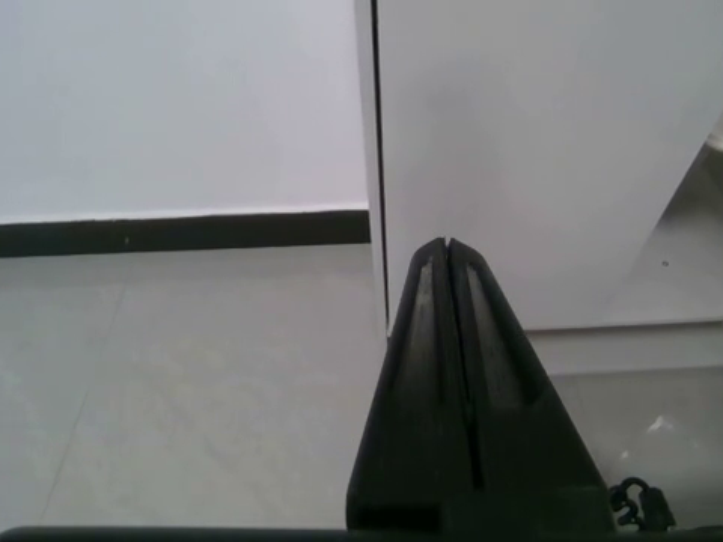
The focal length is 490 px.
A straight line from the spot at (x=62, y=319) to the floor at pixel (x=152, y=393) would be 18 cm long.
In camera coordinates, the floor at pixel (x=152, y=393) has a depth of 63 cm.
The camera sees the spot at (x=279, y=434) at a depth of 59 cm.
